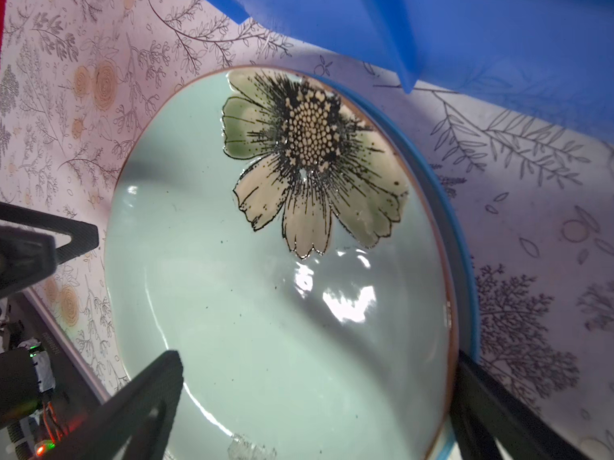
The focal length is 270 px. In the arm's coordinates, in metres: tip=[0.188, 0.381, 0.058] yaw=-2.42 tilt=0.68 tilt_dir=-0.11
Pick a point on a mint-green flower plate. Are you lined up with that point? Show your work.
Mint-green flower plate: pixel (285, 290)
Going straight down, the gripper lands at: (341, 334)
Offset right in the picture ≈ -0.030 m
Offset up in the picture ≈ 0.014 m
Picture right, in the arm's axes = (cos(yaw), sin(yaw)) = (cos(-2.42), sin(-2.42)) = (-0.751, -0.661)
Picture up, in the arm's axes = (-sin(yaw), cos(yaw)) = (0.661, -0.751)
Move = offset right × picture right + offset up × picture up = -0.030 × (-0.751, -0.661) + 0.014 × (0.661, -0.751) = (0.032, 0.009) m
New position = tip + move = (0.188, 0.381) + (0.032, 0.009) = (0.220, 0.390) m
Length of the move = √(0.032² + 0.009²) = 0.033 m
Lined up (within 0.02 m)? 0.033 ≥ 0.02, so no
